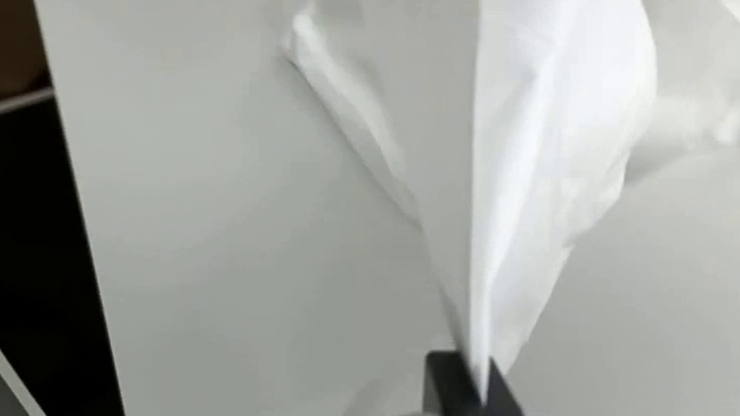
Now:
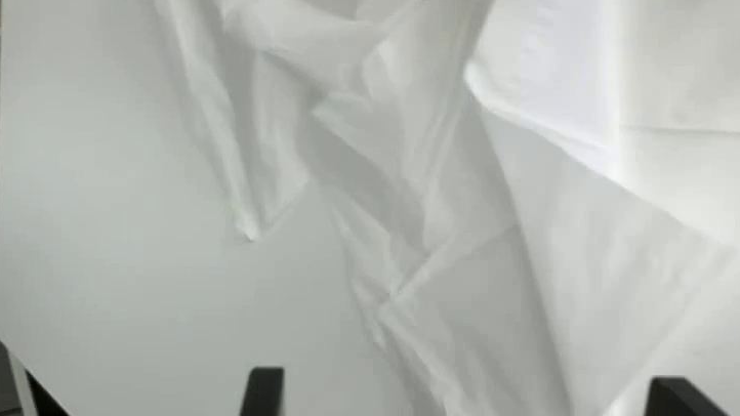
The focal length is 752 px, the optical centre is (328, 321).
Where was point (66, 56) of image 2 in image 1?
[193, 167]
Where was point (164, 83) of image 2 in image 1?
[349, 169]
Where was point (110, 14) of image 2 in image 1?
[253, 119]
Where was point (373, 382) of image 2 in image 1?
[676, 363]
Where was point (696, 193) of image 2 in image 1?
out of view
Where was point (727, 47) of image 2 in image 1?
out of view
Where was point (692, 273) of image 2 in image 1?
out of view
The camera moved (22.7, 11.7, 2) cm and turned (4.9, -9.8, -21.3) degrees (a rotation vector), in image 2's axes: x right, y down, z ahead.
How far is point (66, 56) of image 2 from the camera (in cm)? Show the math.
Same point in image 1: (193, 167)
Lens distortion: small
Corrected for the turn = (193, 167) rotated by (-4.9, 9.8, 21.3) degrees = (373, 219)
Disparity in x = 373 - 66 = 307 px
Pixels from centre = 373 - 328 = 45 px
Depth = (focal length × move right - pixels from centre × move ahead) / disparity = (752 × 22.7 - 45 × 2) / 307 = (17070.4 - 90) / 307 = 16980.4 / 307 = 55.3 cm
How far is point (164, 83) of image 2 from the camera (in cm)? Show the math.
Same point in image 1: (349, 169)
Lens distortion: small
Corrected for the turn = (349, 169) rotated by (-4.9, 9.8, 21.3) degrees = (519, 273)
Disparity in x = 519 - 164 = 355 px
Pixels from centre = 519 - 328 = 191 px
Depth = (focal length × move right - pixels from centre × move ahead) / disparity = (752 × 22.7 - 191 × 2) / 355 = (17070.4 - 382) / 355 = 16688.4 / 355 = 47.0 cm
